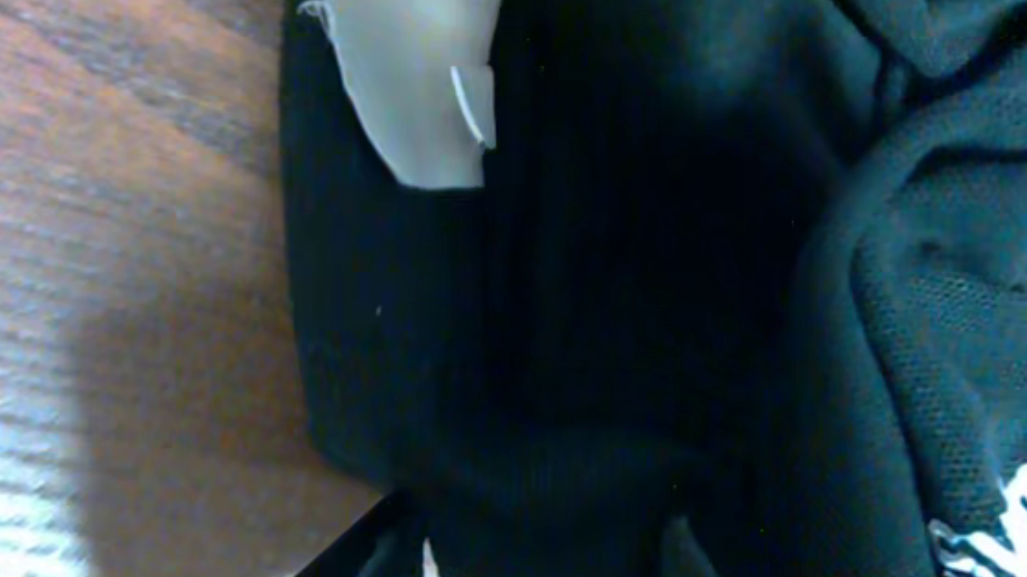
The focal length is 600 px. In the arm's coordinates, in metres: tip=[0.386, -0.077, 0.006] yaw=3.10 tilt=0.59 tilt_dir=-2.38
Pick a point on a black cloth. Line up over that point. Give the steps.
Black cloth: pixel (706, 361)
Where the gripper would land: (528, 521)
Offset right in the picture ≈ 0.029 m
Offset up in the picture ≈ 0.025 m
Picture right, in the arm's axes = (cos(yaw), sin(yaw)) = (cos(3.10), sin(3.10)) = (-0.999, 0.042)
Picture up, in the arm's axes = (-sin(yaw), cos(yaw)) = (-0.042, -0.999)
Move = offset right * picture right + offset up * picture up = 0.029 * (-0.999, 0.042) + 0.025 * (-0.042, -0.999) = (-0.030, -0.024) m
Goal = tip + move = (0.386, -0.077) + (-0.030, -0.024) = (0.356, -0.101) m
Length of the move = sqrt((-0.030)^2 + (-0.024)^2) = 0.038 m
Already lined up (within 0.02 m)? 0.038 >= 0.02, so no
